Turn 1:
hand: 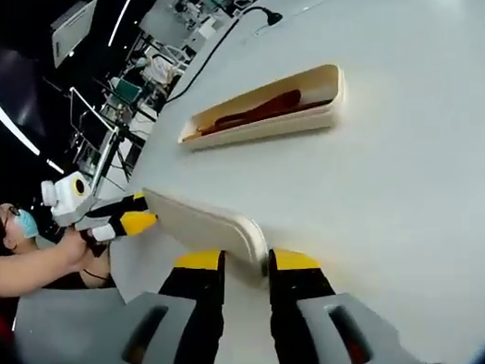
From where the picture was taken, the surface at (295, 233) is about 12.7 cm away.
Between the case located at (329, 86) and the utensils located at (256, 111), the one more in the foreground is the case.
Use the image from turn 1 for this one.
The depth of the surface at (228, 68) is 35.9 cm.
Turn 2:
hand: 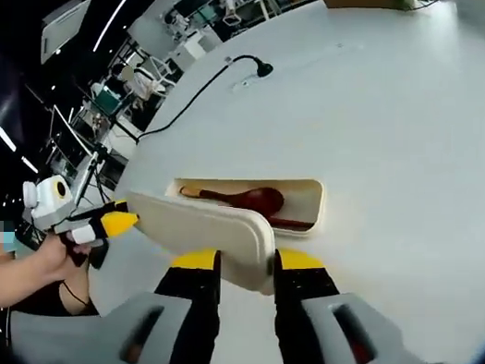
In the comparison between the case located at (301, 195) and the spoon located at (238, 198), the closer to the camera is the case.
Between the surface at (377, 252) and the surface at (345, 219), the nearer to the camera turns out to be the surface at (377, 252).
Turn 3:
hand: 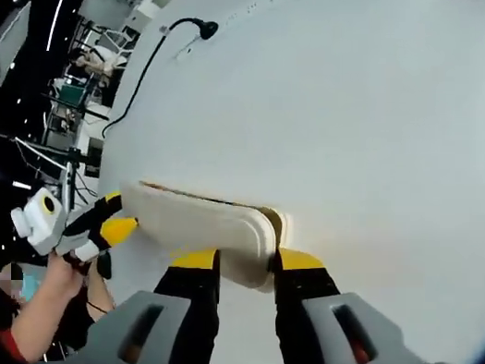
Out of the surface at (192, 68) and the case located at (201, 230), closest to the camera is the case located at (201, 230).
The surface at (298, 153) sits 15.6 cm from the camera.
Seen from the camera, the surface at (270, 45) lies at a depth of 18.5 cm.
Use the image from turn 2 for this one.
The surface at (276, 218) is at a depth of 18.0 cm.
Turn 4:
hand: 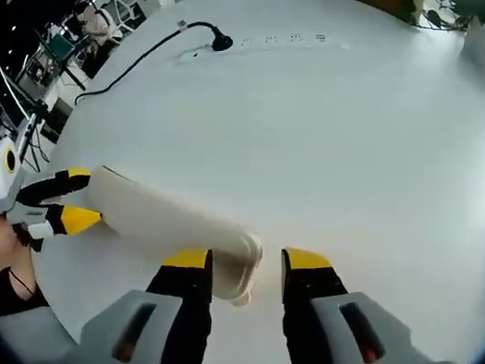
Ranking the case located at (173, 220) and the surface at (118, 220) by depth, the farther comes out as the surface at (118, 220).
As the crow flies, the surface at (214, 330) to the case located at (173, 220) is 11.2 cm.
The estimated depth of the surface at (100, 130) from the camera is 30.1 cm.
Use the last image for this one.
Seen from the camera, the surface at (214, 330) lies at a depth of 14.2 cm.
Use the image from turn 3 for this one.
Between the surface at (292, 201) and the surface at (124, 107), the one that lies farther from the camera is the surface at (124, 107).
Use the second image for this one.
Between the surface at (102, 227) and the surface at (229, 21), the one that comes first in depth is the surface at (102, 227).
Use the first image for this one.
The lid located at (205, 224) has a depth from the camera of 13.5 cm.
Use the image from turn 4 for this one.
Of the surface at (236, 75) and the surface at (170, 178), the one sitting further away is the surface at (236, 75).
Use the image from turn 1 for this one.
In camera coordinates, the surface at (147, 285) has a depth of 23.7 cm.
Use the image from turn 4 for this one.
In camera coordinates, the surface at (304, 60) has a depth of 22.4 cm.
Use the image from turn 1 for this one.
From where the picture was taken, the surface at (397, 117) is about 9.9 cm away.
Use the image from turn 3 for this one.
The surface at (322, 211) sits 13.9 cm from the camera.
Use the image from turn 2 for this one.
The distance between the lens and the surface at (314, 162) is 20.7 cm.
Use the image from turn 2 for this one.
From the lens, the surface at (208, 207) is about 13.4 cm away.
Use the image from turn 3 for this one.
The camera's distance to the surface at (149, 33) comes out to 54.4 cm.
